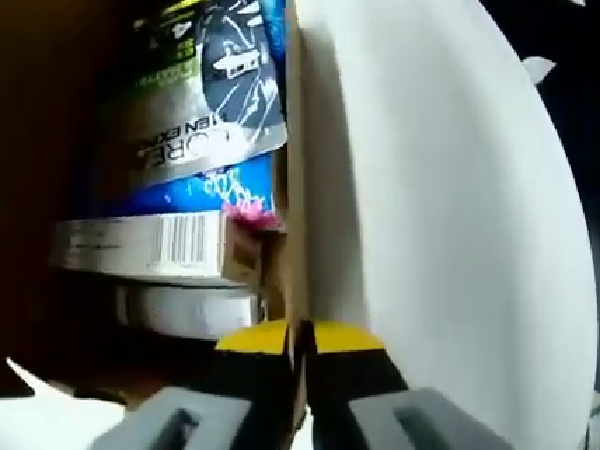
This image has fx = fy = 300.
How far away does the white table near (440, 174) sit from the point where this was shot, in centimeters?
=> About 18.3 cm
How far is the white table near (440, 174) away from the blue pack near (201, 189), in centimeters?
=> About 15.2 cm
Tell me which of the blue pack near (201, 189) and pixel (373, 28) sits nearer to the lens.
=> The blue pack near (201, 189)
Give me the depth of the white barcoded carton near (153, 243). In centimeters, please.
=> About 12.2 cm
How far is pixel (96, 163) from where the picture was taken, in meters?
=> About 0.148 m
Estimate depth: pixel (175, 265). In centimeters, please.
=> About 11.8 cm
